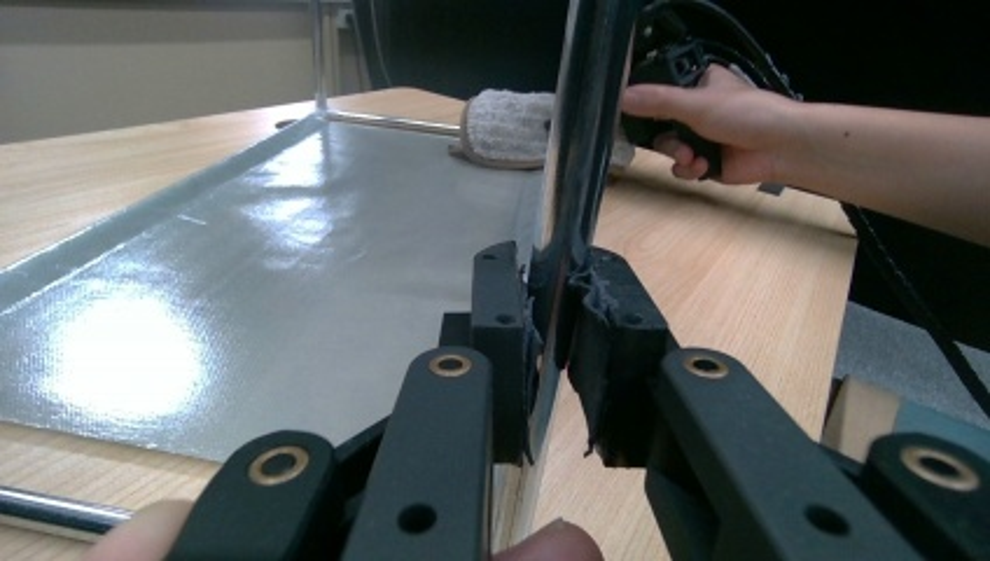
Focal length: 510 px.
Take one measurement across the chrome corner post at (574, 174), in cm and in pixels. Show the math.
Physical span: about 1.0 cm
Opposite edges: (547, 169), (606, 181)
Apparent span = sqrt((606 - 547)^2 + (181 - 169)^2) = 60 px
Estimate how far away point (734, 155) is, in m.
0.41
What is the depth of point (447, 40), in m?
1.35
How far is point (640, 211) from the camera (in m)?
0.42
